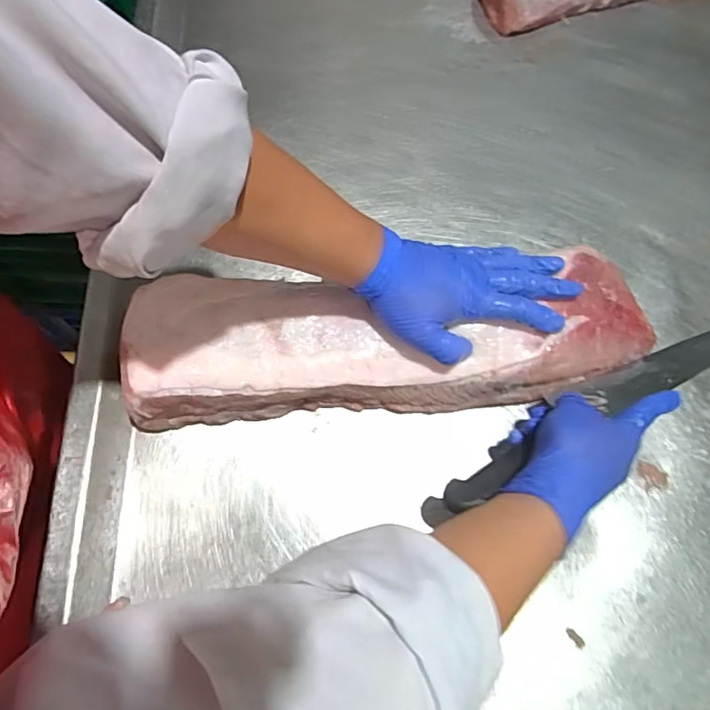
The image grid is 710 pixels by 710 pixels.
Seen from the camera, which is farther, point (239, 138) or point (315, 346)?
point (315, 346)

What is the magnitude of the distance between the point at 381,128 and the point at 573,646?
541 mm

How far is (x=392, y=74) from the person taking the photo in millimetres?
644

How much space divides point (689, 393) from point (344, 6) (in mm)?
602

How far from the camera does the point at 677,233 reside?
0.55m

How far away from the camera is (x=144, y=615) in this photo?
0.865 ft

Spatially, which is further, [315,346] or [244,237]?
[315,346]

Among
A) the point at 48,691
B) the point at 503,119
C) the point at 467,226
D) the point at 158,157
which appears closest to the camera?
the point at 48,691

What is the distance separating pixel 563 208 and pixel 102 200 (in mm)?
464

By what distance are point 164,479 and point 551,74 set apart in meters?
0.62

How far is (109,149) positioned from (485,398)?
342mm

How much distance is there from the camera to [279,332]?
44.0cm

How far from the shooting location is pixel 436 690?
9.95 inches

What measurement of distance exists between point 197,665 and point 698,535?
0.41m

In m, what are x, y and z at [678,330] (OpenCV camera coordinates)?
(0.309, -0.023, 0.511)

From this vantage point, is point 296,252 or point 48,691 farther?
point 296,252

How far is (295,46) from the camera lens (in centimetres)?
64.6

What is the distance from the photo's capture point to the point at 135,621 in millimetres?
261

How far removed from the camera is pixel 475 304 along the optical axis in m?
0.42

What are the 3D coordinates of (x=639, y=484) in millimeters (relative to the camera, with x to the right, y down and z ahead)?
(244, 111, 460)

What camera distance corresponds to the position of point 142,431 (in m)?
0.47

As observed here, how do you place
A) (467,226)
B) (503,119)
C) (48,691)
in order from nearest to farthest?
1. (48,691)
2. (467,226)
3. (503,119)

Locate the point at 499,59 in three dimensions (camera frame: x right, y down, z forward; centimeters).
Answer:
(17.7, -36.0, 65.5)
